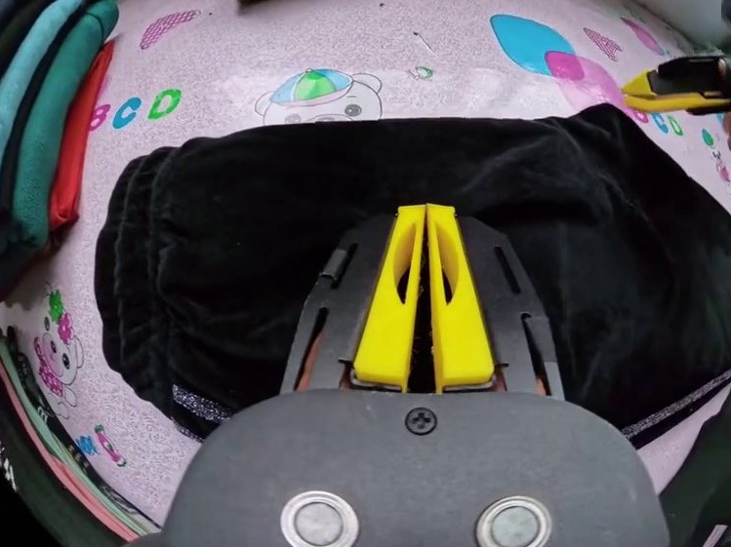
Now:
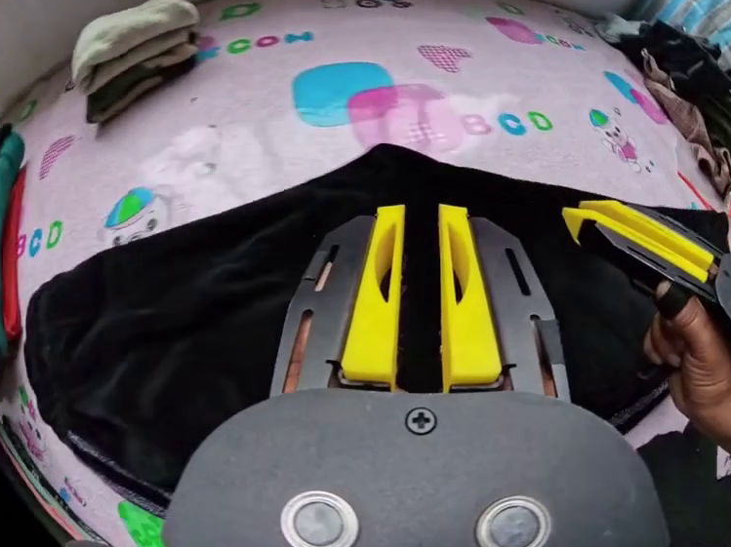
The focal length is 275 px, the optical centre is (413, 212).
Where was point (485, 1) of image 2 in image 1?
[614, 0]
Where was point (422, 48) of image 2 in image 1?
[585, 29]
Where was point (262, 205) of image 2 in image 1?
[509, 123]
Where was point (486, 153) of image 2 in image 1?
hidden
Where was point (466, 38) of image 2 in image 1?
[612, 31]
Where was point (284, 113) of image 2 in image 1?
[492, 47]
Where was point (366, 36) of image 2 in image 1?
[538, 3]
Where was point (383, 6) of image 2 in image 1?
out of view
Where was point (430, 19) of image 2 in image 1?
[581, 4]
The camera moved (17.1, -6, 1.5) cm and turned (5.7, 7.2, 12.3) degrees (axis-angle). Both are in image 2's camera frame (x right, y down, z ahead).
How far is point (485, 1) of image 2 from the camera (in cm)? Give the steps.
Same point in image 1: (614, 0)
Lens distortion: too large to triangulate
Depth by eye ≈ 63.2 cm
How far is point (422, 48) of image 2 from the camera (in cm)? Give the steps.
Same point in image 1: (585, 29)
Lens distortion: too large to triangulate
Depth by eye ≈ 42.0 cm
